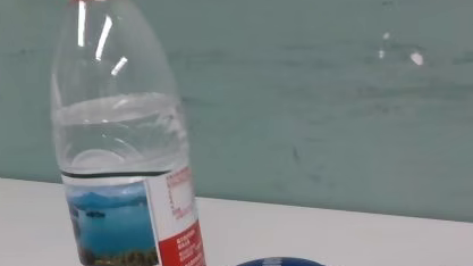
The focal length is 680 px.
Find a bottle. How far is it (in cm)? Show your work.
Location: (119, 123)
Edge pixels: (59, 166), (189, 146)
Apparent span = sqrt((189 - 59)^2 + (166 - 146)^2) = 132 px
True span ≈ 6.3 cm
Depth = focal length * true span / apparent span = 680 * 6.3 / 132 = 32.5 cm
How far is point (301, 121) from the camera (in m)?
0.587
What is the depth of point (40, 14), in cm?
76.0
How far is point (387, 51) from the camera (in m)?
0.523
